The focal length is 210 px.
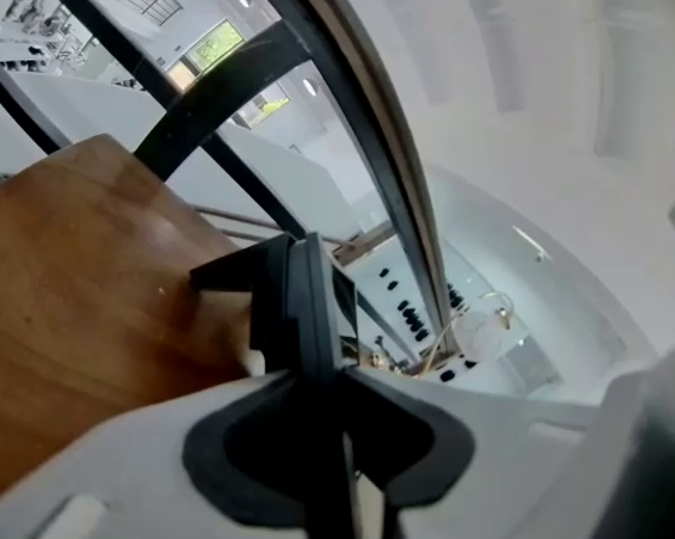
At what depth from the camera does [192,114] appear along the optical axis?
180 millimetres

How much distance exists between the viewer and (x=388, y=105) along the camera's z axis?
24.7cm

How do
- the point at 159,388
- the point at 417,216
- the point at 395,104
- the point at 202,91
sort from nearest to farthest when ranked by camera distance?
the point at 159,388 → the point at 202,91 → the point at 395,104 → the point at 417,216

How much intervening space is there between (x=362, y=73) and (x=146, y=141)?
0.281 meters

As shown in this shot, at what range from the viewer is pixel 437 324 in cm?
85.2

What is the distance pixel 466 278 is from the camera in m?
3.512

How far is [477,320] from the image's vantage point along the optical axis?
1.731ft

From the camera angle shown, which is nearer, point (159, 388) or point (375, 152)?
point (159, 388)

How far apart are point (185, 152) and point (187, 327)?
0.708ft

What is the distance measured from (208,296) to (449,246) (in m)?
4.475

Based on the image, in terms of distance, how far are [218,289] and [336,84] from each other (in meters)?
0.279

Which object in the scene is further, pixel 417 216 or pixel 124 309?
pixel 417 216

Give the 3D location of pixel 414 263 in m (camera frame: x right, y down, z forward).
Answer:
(0.195, -0.016, 0.526)

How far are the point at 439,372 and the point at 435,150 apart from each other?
10.591 feet

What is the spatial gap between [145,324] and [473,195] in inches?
113.17

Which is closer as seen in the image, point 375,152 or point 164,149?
point 164,149

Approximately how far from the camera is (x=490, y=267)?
3.305 m

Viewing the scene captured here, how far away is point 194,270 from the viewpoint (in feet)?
0.521

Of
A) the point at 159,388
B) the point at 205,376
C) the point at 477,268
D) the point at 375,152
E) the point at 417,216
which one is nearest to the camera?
the point at 159,388

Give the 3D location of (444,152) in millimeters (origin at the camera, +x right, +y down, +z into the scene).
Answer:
(1413, -1507, 2436)

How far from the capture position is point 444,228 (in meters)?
4.029

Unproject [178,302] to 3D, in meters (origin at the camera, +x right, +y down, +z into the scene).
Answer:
(-0.122, 0.026, 0.137)

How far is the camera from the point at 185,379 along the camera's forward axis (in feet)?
0.356
